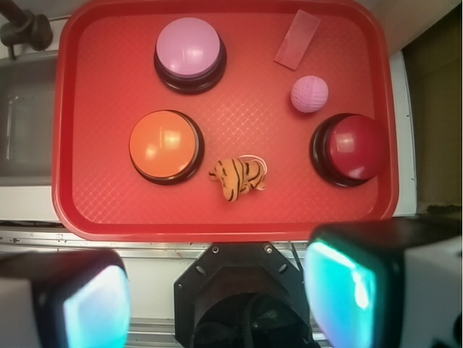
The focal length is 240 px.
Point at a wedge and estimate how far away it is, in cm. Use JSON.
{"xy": [298, 40], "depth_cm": 28.1}
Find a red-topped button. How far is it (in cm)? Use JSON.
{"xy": [355, 146], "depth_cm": 25.5}
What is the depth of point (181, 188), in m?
0.287
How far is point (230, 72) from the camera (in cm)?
29.3
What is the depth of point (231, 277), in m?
0.246
